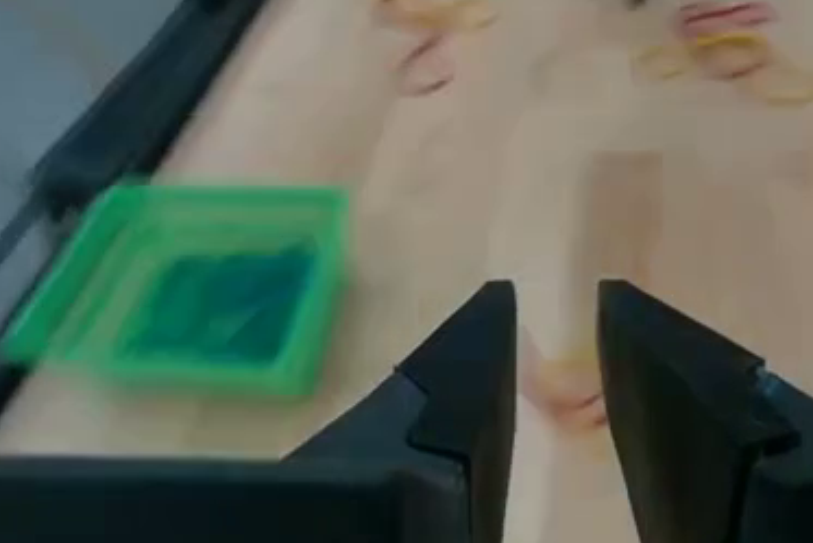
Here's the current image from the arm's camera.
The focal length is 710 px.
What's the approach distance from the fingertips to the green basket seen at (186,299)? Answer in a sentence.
The forward offset of the green basket seen at (186,299) from the gripper's fingertips along the gripper's axis is 0.273 m.
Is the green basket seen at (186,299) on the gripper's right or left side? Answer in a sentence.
The lateral correction needed for the green basket seen at (186,299) is to the left.
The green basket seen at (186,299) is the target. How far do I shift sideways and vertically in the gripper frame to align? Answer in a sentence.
Aligning the claw with the green basket seen at (186,299) in the gripper frame takes 0.192 m left and 0.141 m down.
